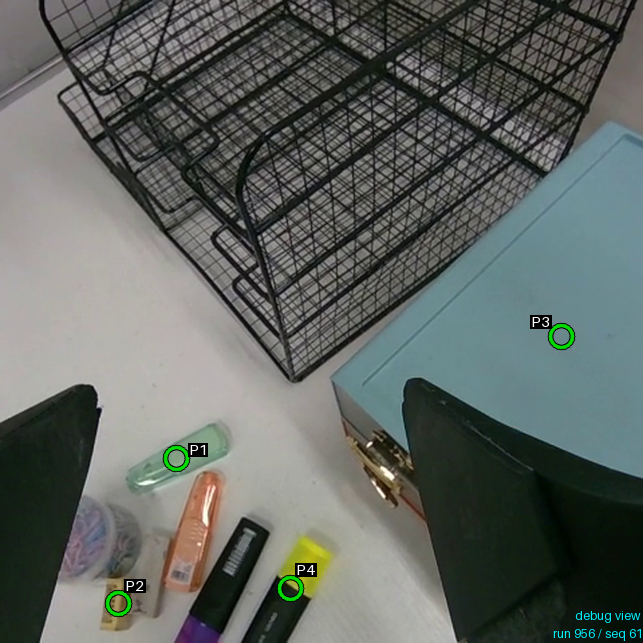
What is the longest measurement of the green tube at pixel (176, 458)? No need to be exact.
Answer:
86mm.
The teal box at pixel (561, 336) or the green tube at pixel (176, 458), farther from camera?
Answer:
The green tube.
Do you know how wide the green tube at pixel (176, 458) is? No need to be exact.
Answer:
26mm.
